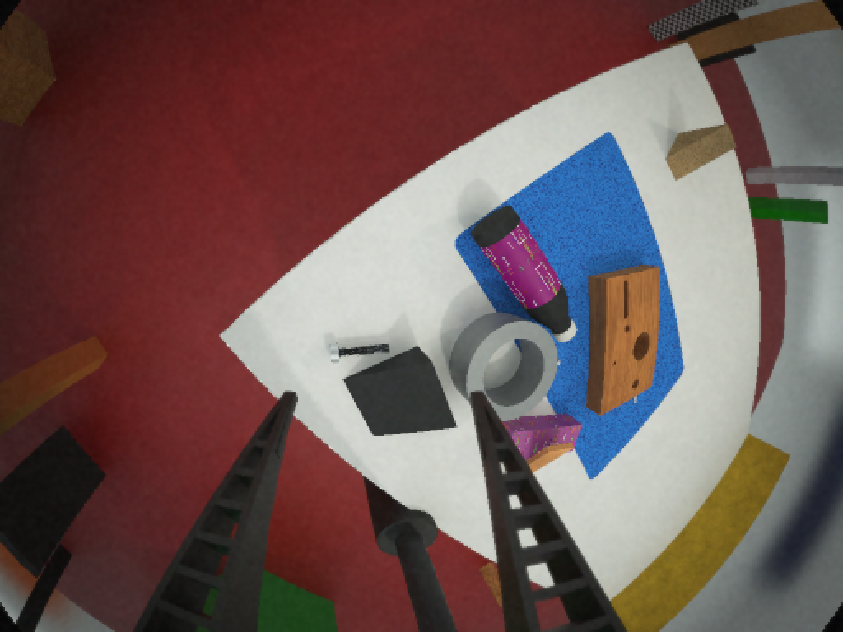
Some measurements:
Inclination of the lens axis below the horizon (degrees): 71
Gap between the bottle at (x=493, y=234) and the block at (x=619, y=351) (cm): 5.4
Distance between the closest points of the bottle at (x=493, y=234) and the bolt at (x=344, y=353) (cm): 13.2
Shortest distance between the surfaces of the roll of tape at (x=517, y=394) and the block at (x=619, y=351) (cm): 9.9
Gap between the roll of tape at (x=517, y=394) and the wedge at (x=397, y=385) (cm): 2.2
